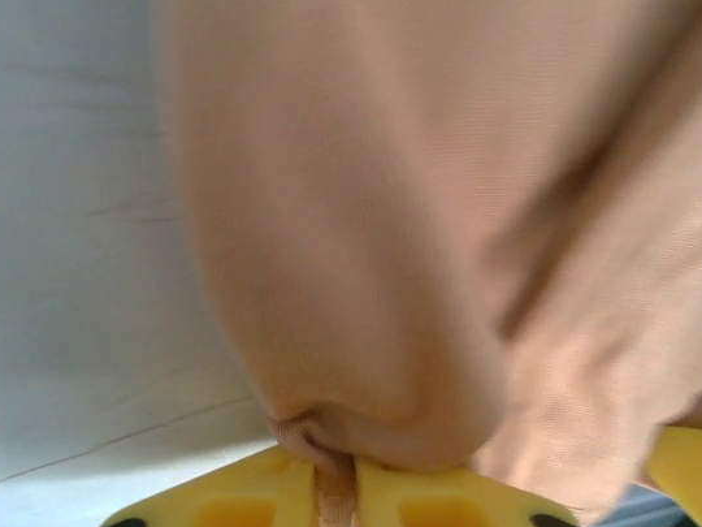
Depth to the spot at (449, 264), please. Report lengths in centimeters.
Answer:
7.4 cm
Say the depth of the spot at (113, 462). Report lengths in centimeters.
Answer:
8.5 cm
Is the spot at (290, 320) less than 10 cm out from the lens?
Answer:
yes
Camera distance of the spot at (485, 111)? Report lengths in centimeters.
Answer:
7.0 cm
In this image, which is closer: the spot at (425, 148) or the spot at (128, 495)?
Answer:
the spot at (425, 148)
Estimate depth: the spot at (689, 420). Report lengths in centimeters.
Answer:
15.5 cm
